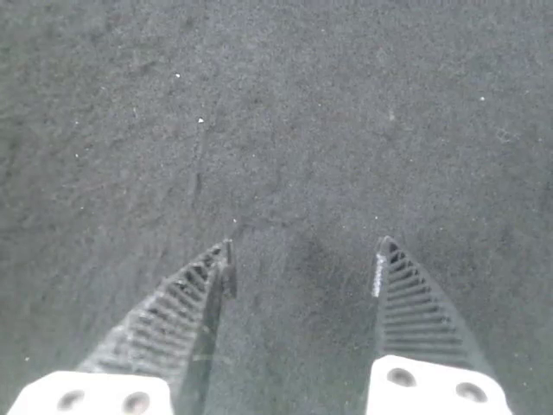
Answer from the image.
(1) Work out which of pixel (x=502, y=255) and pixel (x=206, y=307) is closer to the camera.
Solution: pixel (x=206, y=307)
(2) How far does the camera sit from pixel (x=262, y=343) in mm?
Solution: 158
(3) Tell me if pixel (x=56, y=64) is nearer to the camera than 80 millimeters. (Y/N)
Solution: N
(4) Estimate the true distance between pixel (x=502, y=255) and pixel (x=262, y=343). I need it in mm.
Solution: 105
